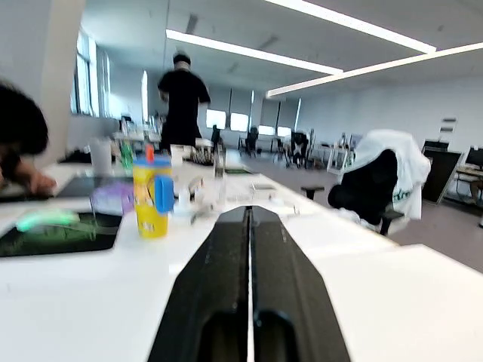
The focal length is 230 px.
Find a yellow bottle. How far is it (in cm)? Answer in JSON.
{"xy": [152, 173], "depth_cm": 51.9}
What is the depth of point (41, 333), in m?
0.309
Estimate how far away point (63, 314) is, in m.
0.346
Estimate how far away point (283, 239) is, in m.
0.071
